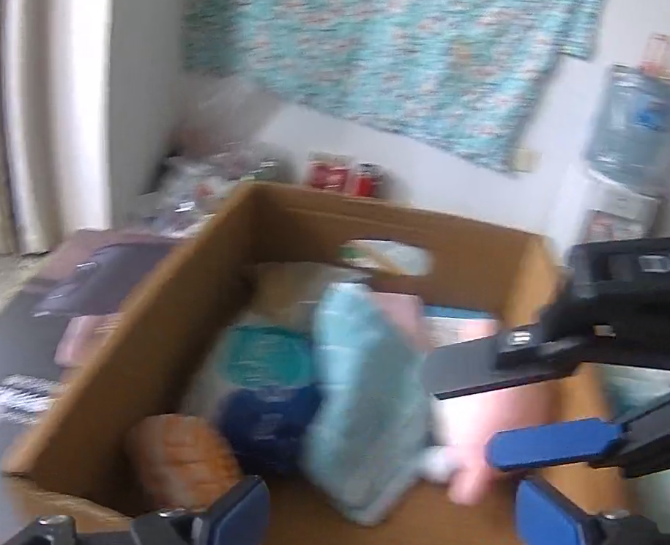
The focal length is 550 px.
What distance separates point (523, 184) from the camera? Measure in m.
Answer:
The depth is 1.96 meters.
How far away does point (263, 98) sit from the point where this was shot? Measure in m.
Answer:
1.90 meters or so.
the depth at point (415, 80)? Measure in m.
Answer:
Looks like 1.83 meters.
